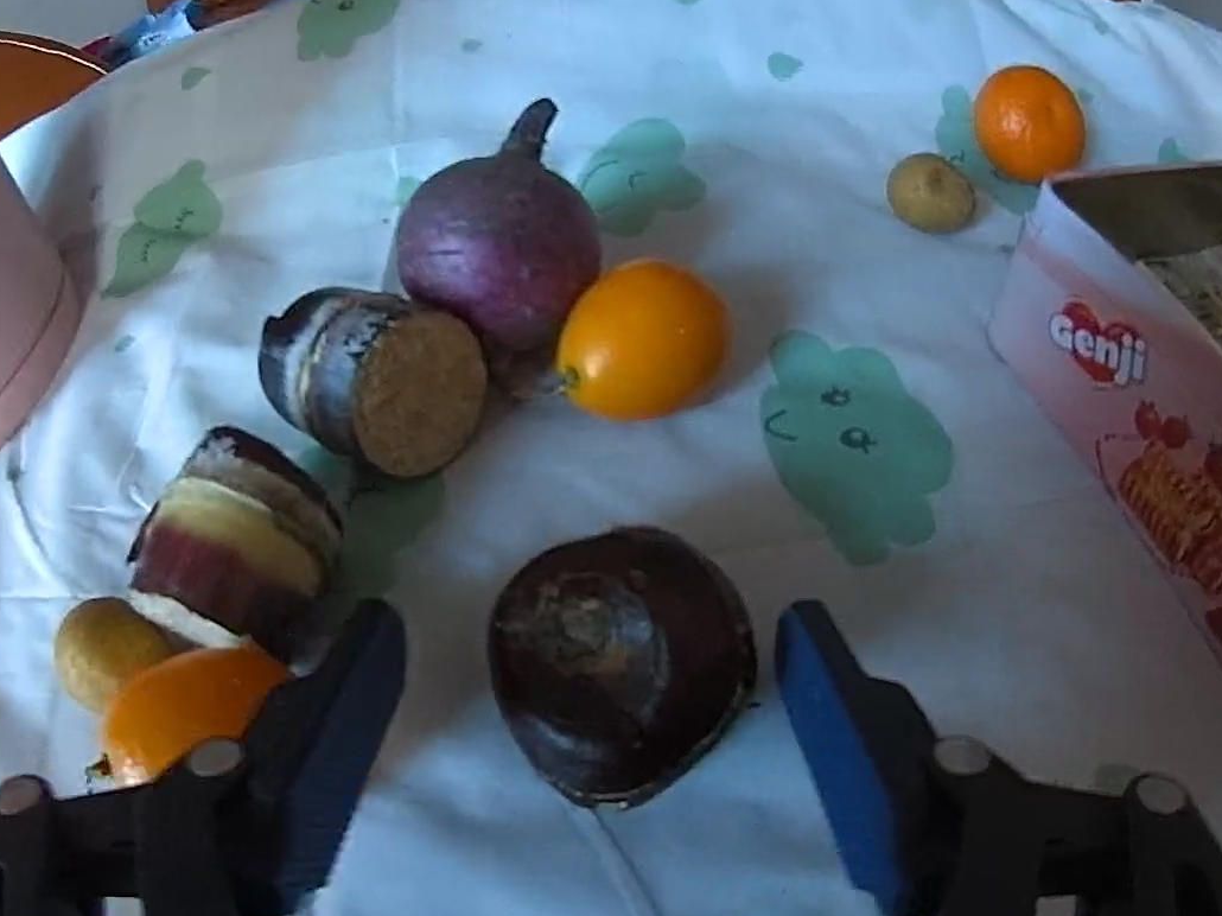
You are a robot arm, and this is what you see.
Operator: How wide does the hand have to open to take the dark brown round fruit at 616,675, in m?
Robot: 0.042 metres.
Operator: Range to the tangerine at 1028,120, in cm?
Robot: 21.2 centimetres.
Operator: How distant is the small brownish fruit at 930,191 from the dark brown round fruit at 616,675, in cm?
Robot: 17.9 centimetres.
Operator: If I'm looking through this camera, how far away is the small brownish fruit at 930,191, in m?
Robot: 0.199 metres.
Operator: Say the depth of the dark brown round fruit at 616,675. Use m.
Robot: 0.102 metres.
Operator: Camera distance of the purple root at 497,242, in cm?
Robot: 15.2 centimetres.
